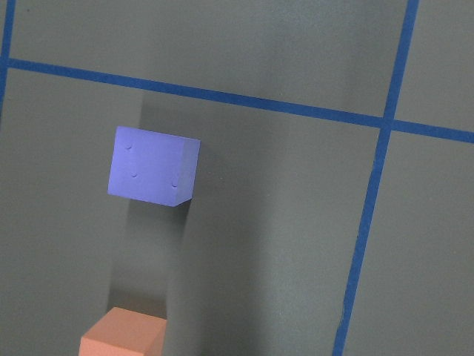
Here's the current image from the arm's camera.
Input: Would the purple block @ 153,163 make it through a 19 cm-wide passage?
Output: yes
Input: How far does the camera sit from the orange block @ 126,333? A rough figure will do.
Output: 33 cm
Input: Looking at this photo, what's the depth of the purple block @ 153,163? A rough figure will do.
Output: 29 cm
